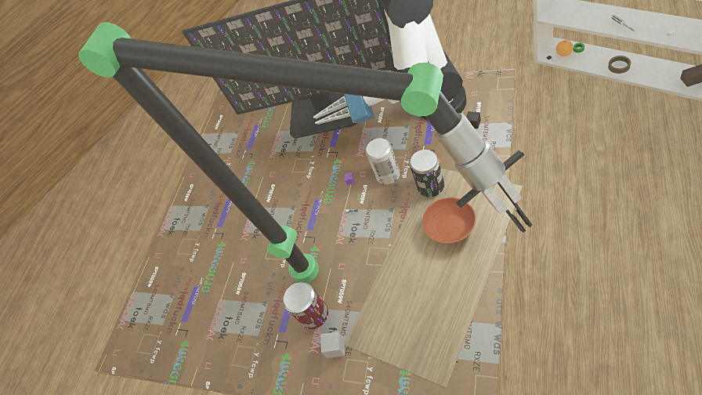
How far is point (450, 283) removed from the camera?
1.200 meters

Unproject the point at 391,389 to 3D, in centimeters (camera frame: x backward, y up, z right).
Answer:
(-110.7, -40.3, 8.5)

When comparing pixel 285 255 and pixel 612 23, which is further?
pixel 612 23

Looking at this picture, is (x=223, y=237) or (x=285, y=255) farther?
(x=223, y=237)

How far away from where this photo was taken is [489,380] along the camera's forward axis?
1063 millimetres

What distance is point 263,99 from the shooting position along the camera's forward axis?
1.574 metres

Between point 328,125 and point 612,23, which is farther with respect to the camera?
point 612,23

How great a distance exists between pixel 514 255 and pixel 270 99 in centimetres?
121.5

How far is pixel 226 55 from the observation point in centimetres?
75.5

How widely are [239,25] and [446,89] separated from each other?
564 mm

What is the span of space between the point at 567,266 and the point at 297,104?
1.243 m

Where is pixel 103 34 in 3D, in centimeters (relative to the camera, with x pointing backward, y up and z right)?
(-75.0, 23.1, -35.2)

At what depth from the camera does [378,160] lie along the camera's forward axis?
131.6 cm

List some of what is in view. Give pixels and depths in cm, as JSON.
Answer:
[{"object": "monitor", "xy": [302, 39], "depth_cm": 140.0}, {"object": "can", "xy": [305, 305], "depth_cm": 115.0}, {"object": "jar", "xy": [427, 173], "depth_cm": 126.3}]

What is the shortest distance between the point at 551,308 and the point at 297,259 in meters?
1.211

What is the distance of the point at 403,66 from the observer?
1.258m

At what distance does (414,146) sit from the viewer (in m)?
1.453

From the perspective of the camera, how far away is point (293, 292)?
1177 millimetres
